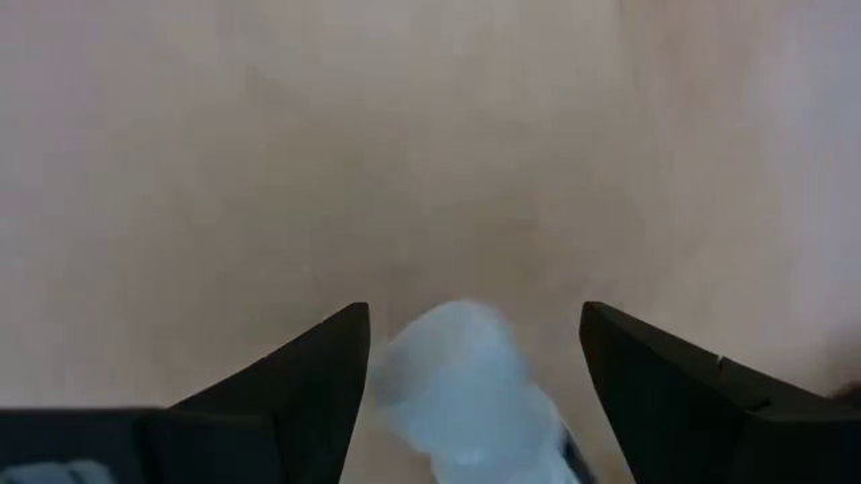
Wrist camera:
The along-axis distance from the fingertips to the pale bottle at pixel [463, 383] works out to 0.4 in.
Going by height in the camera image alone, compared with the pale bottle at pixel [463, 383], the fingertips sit higher.
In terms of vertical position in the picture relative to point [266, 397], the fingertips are further up.
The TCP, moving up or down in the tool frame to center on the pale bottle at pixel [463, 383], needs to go 1.1 in down.
